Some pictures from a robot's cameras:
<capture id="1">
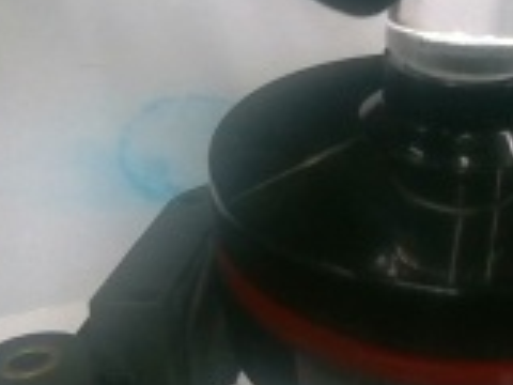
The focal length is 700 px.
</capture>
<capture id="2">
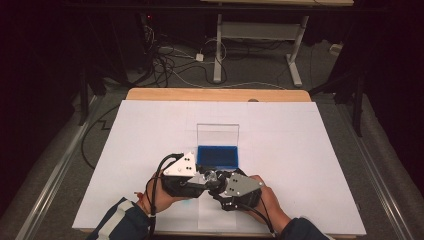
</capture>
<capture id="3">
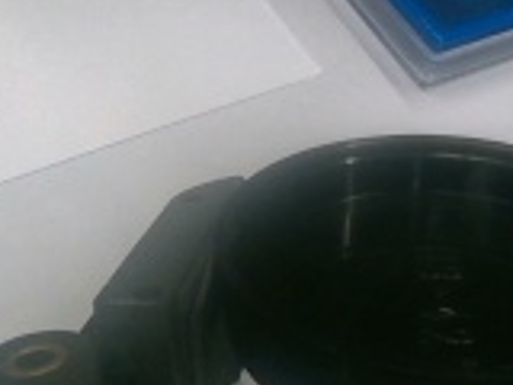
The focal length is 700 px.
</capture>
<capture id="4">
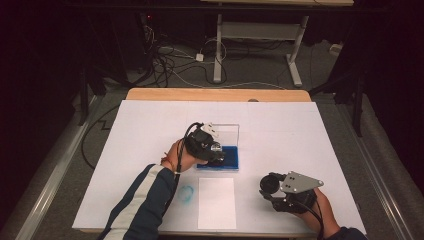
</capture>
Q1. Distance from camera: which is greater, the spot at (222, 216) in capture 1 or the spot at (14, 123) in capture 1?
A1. The spot at (14, 123) in capture 1 is deeper.

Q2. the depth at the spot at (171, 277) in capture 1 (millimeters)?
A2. I'd estimate 75 mm.

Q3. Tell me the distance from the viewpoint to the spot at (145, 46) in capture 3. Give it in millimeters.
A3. It's 205 mm away.

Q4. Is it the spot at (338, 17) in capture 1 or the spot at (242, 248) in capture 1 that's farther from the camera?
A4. The spot at (338, 17) in capture 1, I'd say.

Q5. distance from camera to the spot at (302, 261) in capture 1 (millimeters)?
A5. About 67 mm from the camera.

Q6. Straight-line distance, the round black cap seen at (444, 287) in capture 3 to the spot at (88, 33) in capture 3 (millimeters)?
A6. Roughly 151 mm in a straight line.

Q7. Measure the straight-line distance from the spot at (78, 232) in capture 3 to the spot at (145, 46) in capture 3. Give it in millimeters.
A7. That's roughly 62 mm.

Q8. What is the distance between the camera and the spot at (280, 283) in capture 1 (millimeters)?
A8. It's roughly 70 mm from the lens.

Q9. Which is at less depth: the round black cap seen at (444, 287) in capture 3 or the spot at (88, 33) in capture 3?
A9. The round black cap seen at (444, 287) in capture 3, it seems.

